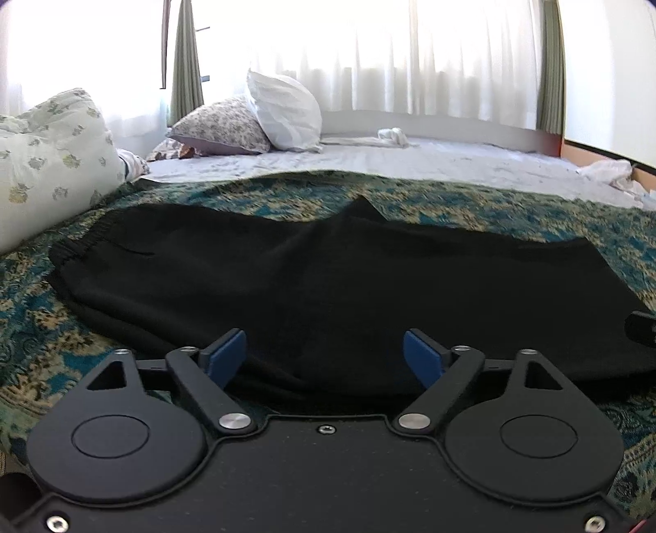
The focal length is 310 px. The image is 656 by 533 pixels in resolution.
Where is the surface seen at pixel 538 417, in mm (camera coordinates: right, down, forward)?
(50, 37, 51)

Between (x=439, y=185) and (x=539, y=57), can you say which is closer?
(x=439, y=185)

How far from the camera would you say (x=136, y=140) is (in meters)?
1.335

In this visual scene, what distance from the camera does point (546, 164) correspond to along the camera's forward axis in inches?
40.31

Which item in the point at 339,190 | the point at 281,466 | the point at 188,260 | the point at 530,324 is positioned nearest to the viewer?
the point at 281,466

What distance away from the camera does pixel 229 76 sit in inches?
60.98

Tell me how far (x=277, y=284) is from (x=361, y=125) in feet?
5.217

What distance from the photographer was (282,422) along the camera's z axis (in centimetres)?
6.1

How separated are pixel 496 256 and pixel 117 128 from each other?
5.401 feet

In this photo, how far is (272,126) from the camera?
3.390ft

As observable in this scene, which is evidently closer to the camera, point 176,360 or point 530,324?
point 176,360

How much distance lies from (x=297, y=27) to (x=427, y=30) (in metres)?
0.745

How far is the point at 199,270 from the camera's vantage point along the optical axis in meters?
0.249

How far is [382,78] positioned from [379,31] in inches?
11.76

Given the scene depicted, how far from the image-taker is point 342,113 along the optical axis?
5.234 feet

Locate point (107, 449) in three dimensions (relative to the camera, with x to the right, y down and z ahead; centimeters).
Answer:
(-4.4, 3.9, 4.1)

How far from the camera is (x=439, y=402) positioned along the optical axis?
66 millimetres

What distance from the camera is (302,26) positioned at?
4.584 feet

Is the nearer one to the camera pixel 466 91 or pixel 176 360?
pixel 176 360

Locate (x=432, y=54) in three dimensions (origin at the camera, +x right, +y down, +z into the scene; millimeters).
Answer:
(601, -1154, 1382)

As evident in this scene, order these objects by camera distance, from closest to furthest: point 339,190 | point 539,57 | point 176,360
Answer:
1. point 176,360
2. point 339,190
3. point 539,57

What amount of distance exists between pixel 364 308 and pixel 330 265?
0.224ft

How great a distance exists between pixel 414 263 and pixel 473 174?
606mm
